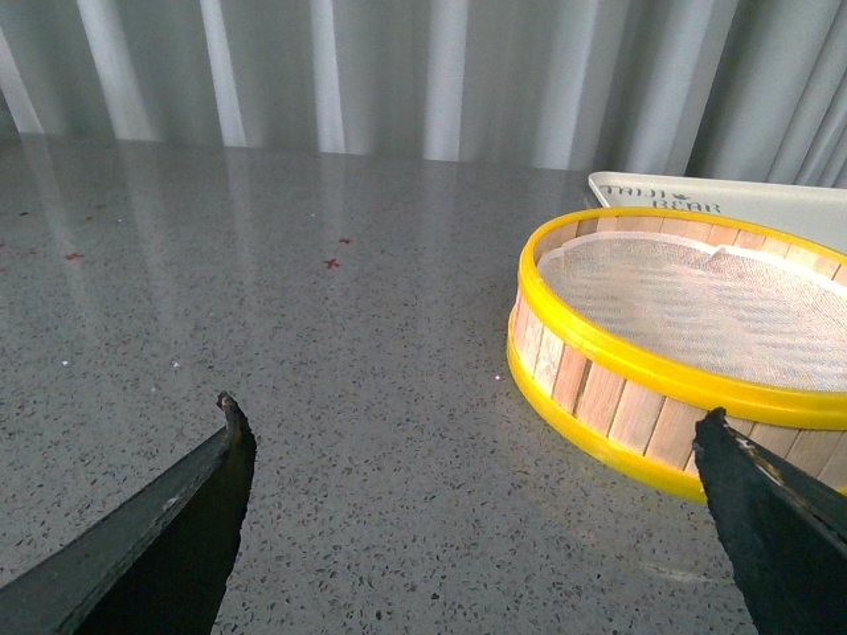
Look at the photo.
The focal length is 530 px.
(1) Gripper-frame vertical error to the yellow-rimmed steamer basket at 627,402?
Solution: The up/down offset of the yellow-rimmed steamer basket at 627,402 from the tool axis, in the gripper's own frame, is 8.0 centimetres down.
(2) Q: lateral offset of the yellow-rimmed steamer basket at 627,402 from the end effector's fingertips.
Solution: Roughly 8.4 centimetres to the right for the yellow-rimmed steamer basket at 627,402.
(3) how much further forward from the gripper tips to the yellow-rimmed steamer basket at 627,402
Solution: Looks like 11.1 centimetres.
